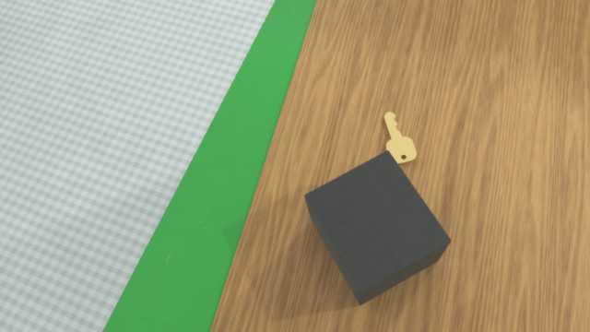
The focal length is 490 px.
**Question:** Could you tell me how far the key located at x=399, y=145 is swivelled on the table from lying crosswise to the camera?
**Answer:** 78°

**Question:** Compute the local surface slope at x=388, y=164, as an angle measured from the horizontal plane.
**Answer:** 0°

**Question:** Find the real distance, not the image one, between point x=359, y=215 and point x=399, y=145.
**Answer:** 4 inches

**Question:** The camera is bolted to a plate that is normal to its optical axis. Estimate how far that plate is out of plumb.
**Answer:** 65°

